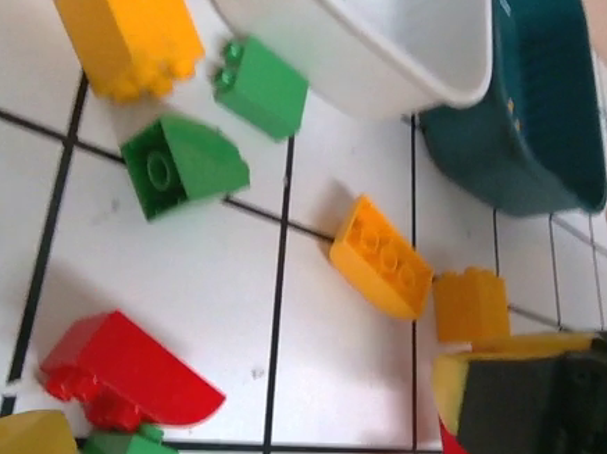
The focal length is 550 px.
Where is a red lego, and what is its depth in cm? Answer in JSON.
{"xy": [106, 364], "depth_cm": 15.6}
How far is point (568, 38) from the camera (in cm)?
46.9
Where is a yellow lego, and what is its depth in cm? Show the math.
Pixel: (127, 21)
Opposite edges: (74, 46), (183, 1)
Apparent size = sqrt((183 - 74)^2 + (46 - 1)^2) = 118 px
True size: about 4.3 cm
Depth = focal length * true size / apparent size = 550 * 4.3 / 118 = 20.0 cm
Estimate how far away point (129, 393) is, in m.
0.159
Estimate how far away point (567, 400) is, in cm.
20.7
